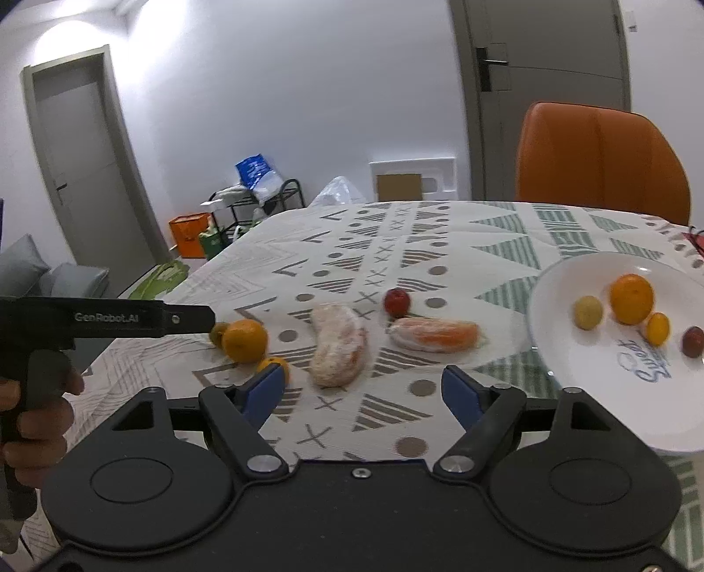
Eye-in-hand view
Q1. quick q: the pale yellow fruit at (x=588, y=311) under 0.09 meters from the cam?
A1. no

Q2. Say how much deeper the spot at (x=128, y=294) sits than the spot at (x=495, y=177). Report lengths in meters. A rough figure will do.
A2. I'd say 0.6 meters.

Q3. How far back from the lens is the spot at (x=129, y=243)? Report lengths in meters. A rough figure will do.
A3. Close to 2.2 meters.

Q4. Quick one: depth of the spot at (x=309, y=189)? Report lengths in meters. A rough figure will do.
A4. It's roughly 1.9 meters from the lens.

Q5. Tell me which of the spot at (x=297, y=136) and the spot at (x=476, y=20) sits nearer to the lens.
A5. Should be the spot at (x=476, y=20).

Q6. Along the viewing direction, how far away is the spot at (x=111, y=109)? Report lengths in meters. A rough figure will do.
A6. 1.7 meters from the camera.

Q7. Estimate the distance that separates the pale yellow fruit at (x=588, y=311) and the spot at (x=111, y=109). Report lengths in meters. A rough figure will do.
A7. 2.9 meters or so.

